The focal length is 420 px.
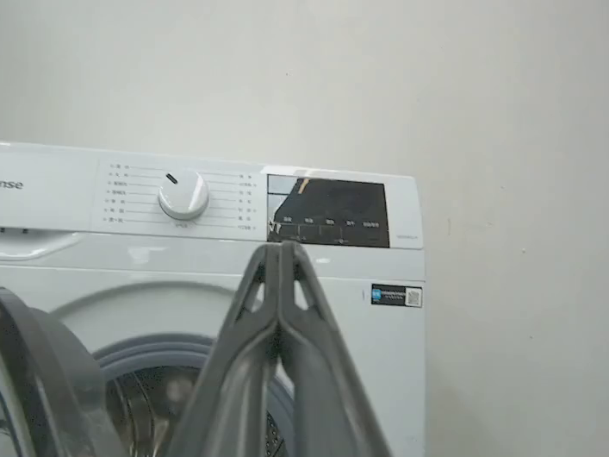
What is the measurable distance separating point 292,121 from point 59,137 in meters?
0.55

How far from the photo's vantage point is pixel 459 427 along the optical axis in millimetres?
1096

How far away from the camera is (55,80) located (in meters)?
0.94

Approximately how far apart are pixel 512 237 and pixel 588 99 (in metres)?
0.49

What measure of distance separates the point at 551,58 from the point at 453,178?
1.597ft

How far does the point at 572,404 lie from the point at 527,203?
0.57 metres

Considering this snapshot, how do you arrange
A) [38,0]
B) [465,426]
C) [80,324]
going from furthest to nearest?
[465,426]
[38,0]
[80,324]

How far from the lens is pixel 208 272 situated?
476 mm

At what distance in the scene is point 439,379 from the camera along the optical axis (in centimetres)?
109.1

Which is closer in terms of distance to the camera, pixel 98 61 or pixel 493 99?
pixel 98 61

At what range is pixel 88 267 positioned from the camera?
0.45 meters

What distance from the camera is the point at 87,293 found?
442 millimetres

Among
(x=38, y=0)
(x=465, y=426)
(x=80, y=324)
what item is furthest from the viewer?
(x=465, y=426)

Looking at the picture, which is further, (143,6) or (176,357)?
(143,6)

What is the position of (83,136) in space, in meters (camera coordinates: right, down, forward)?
(-0.512, -0.212, 0.942)

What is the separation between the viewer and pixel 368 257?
1.709 ft

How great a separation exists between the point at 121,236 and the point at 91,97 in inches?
26.08

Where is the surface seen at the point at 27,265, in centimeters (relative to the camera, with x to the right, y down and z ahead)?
(-29.8, 4.0, 43.4)

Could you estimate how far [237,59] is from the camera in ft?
3.41

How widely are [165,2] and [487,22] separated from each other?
34.37 inches

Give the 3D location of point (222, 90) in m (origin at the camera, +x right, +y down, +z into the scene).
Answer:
(-0.206, -0.338, 1.024)

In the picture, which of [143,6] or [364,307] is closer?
[364,307]

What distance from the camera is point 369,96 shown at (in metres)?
1.10
